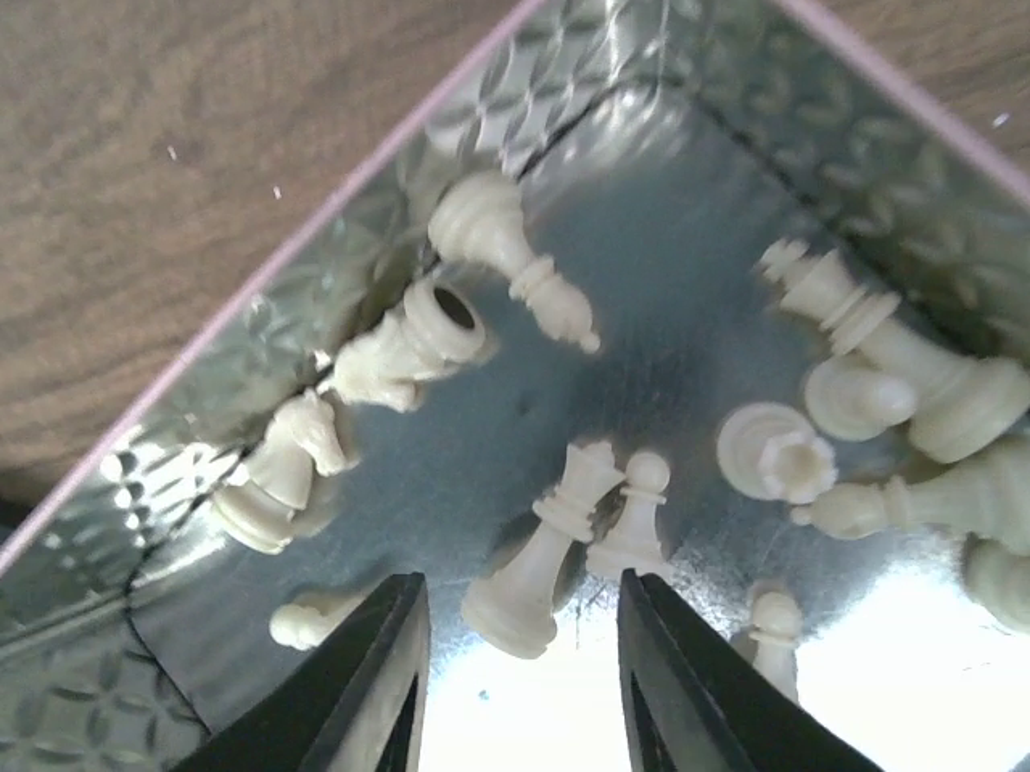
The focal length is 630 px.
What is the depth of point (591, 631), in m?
0.126
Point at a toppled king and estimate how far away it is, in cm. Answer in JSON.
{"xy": [539, 555], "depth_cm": 11.6}
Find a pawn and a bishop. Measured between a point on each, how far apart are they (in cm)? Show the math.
Pawn: pixel (641, 515), depth ≈ 11.5 cm
Bishop: pixel (507, 250), depth ≈ 11.4 cm
Offset in the image plane ≈ 5.4 cm
Depth offset = 11.5 - 11.4 = 0.1 cm
Straight-line distance = √(offset in the image plane² + depth offset²) = √(5.4² + 0.1²) = 5.4 cm
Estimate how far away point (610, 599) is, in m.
0.125
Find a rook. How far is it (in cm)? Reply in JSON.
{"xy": [778, 454], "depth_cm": 9.4}
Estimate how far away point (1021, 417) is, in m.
0.099
